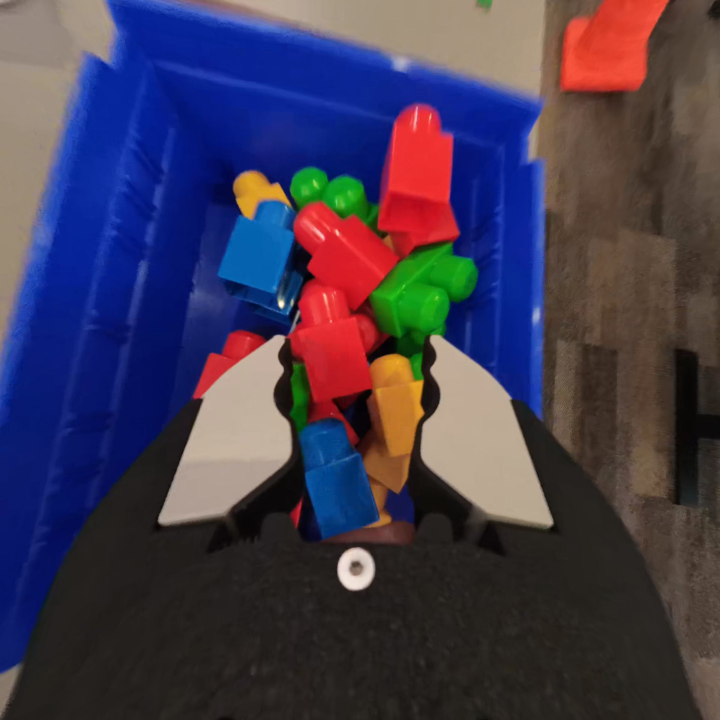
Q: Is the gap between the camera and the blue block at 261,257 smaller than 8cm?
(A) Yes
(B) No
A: B
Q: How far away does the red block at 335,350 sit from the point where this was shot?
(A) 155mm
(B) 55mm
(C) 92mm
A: A
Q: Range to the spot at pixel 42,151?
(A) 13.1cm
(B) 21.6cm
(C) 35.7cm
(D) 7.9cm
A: B
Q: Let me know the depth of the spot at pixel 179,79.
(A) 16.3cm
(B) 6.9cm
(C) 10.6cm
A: A
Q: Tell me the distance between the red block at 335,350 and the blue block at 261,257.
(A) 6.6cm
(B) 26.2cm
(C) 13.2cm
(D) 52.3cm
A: A
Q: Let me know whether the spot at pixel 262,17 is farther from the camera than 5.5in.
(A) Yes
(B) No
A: A
